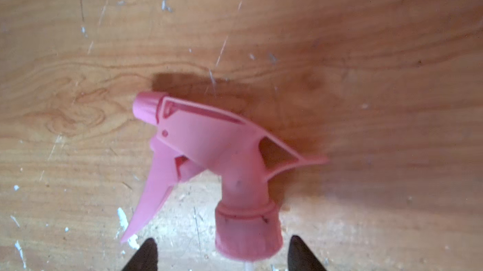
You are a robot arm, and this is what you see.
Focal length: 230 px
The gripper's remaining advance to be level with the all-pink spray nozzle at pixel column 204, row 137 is 1.0 in.
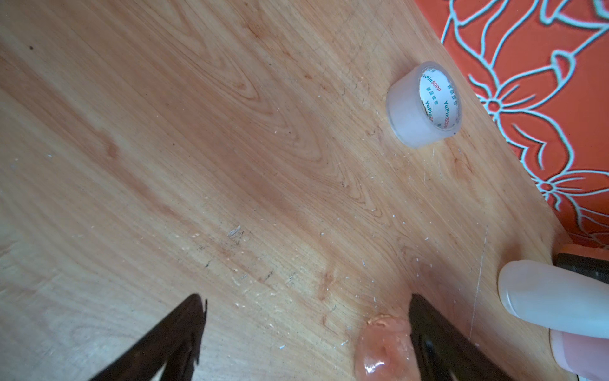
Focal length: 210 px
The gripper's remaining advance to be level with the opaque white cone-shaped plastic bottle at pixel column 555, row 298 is 5.1 in.
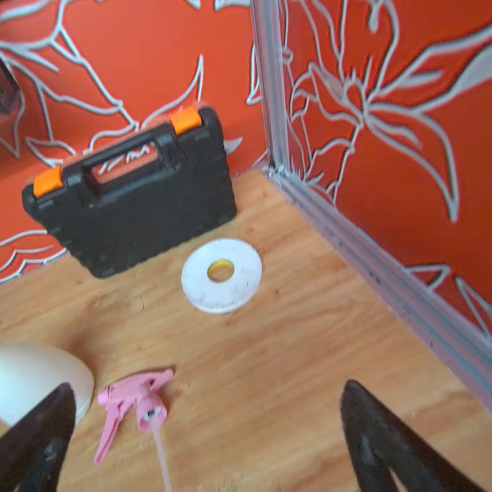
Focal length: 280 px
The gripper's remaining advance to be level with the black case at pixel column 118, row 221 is 11.9 in.
